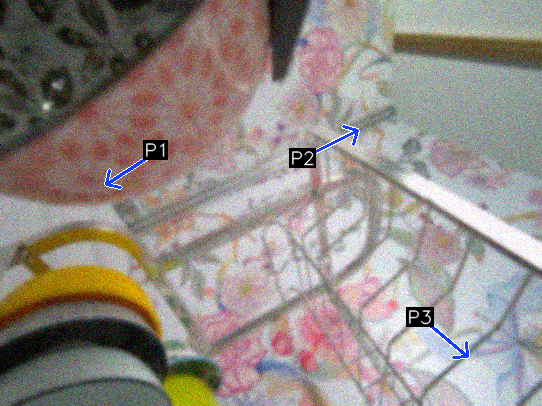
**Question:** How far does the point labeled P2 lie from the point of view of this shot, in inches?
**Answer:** 37.6

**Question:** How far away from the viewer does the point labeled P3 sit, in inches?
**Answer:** 15.8

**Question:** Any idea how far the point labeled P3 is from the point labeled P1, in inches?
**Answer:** 20.6

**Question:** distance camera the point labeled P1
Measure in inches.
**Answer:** 2.4

